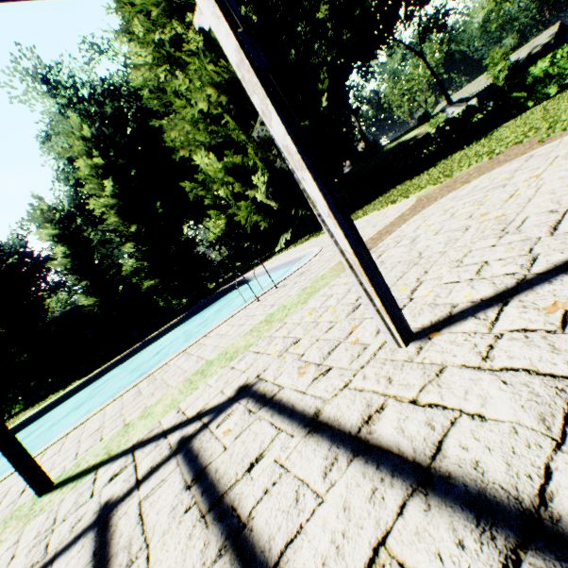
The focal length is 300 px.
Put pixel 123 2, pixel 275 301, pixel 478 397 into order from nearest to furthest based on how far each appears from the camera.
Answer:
pixel 478 397 → pixel 275 301 → pixel 123 2

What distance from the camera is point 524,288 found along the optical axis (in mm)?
2347

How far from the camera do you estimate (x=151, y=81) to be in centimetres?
2133

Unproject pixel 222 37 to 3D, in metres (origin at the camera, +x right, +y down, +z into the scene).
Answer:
(-0.44, -1.74, 2.13)

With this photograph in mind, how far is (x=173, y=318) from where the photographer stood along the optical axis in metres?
18.7

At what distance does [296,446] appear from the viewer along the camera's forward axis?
210cm

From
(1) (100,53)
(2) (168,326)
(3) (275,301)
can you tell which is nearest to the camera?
(3) (275,301)

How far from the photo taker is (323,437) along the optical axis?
6.70ft

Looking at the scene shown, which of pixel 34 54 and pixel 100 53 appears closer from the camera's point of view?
pixel 34 54

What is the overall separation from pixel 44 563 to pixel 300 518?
2.46 meters

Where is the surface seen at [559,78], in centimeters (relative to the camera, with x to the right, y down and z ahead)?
(1281, -953, 1428)

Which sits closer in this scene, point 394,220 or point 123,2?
point 394,220

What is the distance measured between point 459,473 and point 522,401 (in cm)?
50

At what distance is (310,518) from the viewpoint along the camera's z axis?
155cm

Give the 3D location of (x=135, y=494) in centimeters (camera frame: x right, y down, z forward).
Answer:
(-132, 187, 265)

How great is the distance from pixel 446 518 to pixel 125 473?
10.4 feet

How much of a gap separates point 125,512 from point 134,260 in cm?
2459

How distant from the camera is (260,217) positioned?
62.1ft

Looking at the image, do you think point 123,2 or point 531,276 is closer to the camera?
point 531,276

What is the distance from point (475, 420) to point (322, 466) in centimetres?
89

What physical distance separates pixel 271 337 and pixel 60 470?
3.61 meters

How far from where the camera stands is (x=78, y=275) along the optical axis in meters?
22.1

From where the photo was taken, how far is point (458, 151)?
15428 mm
